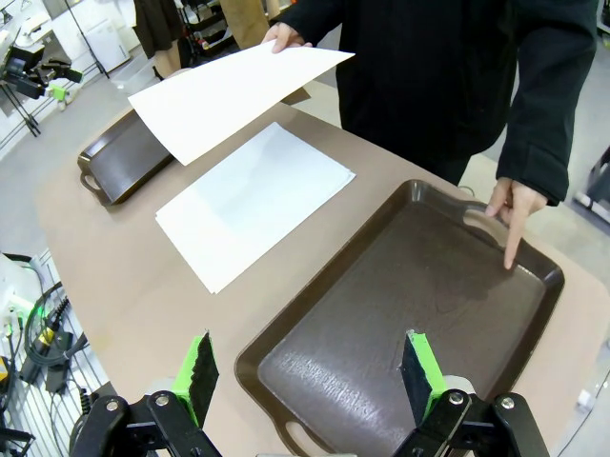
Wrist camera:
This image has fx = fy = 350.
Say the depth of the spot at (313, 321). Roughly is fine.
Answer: The depth is 0.44 m.
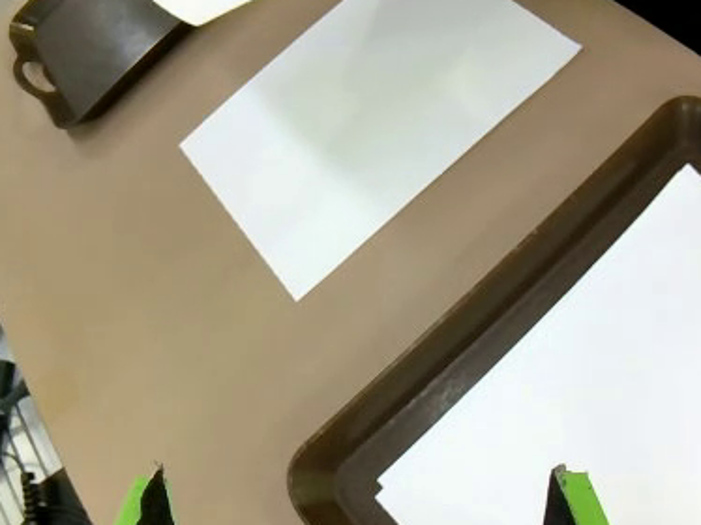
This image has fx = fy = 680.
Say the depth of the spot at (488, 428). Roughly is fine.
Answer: The depth is 0.41 m.
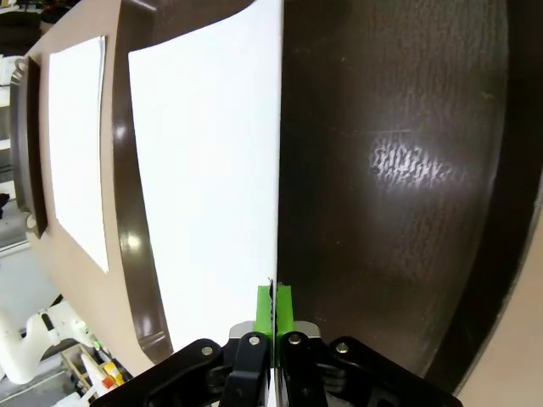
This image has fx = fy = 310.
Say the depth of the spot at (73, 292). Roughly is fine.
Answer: The depth is 0.53 m.
